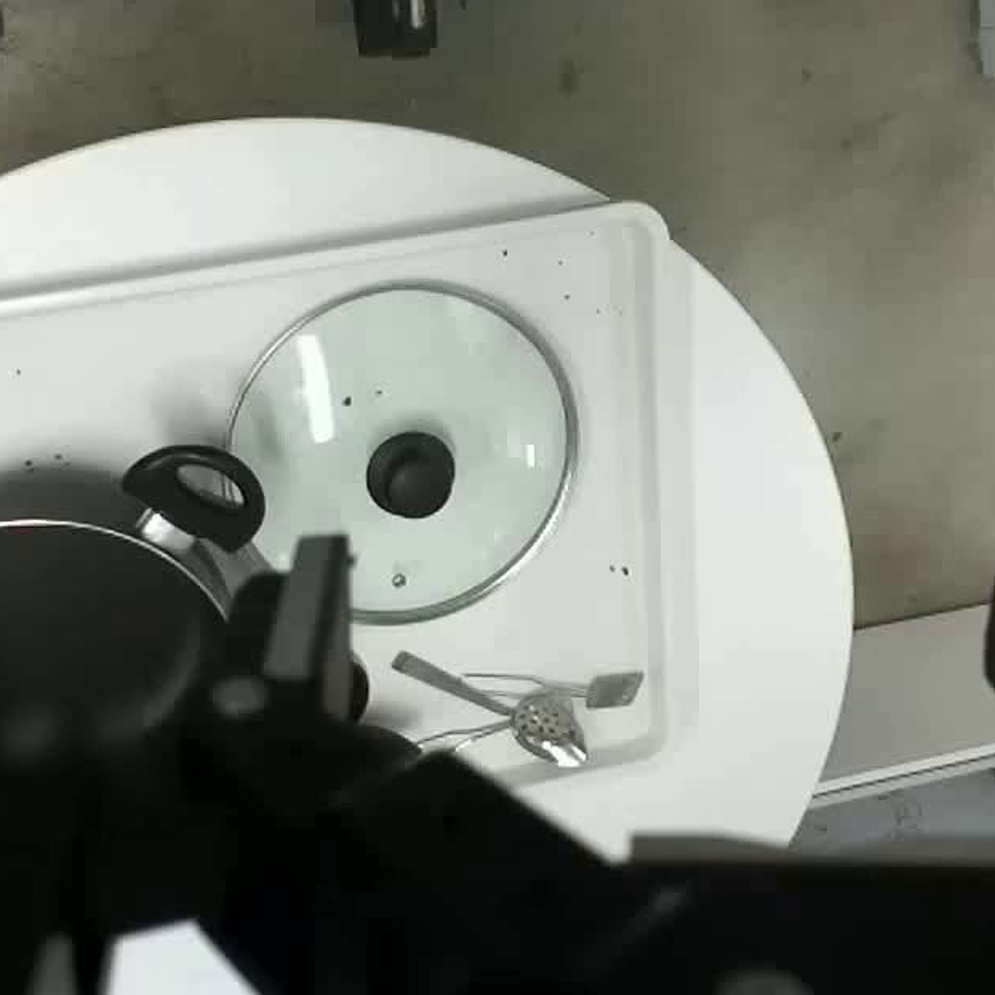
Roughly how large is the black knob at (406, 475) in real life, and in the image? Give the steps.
Physical span ≈ 5.9 cm
Opposite edges: (367, 475), (453, 475)
Span in the image = 453 - 367 = 86 px
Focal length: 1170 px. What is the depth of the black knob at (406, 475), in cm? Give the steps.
Depth = focal length × physical span / span in the image = 1170 × 5.9 / 86 = 80.3 cm
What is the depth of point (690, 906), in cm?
8.3
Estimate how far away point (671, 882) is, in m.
0.087
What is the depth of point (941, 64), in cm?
159.8
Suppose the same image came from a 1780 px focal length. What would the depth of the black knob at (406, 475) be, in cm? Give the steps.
Depth = focal length × physical span / span in the image = 1780 × 5.9 / 86 = 122.1 cm
